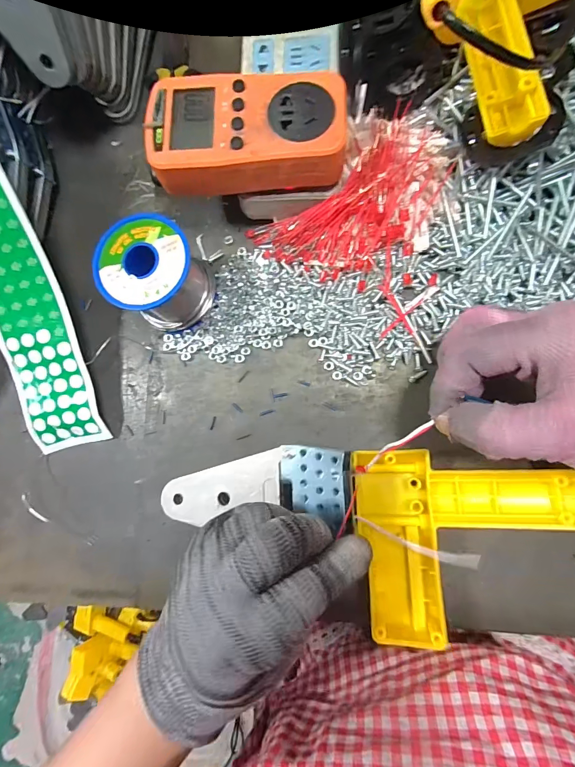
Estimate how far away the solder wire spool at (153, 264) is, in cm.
26.9
